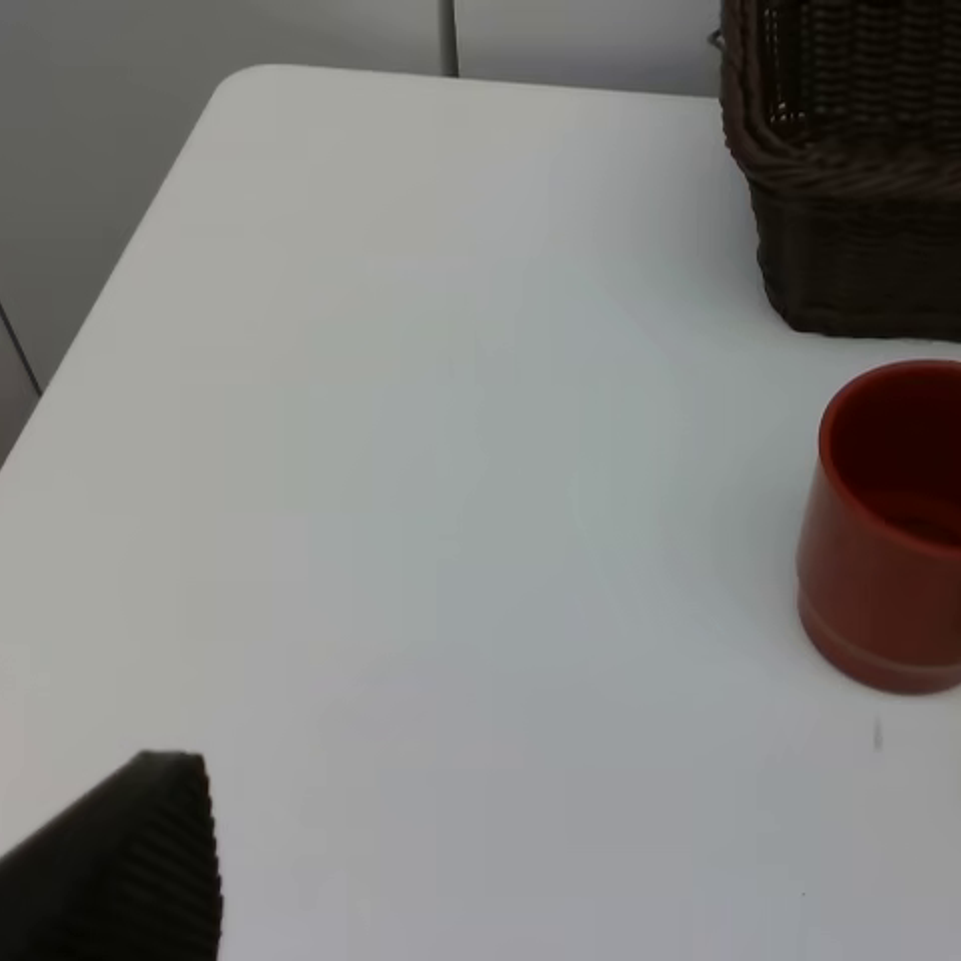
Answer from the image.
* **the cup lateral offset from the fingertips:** right 13.0 centimetres
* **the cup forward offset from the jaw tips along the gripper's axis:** 28.7 centimetres
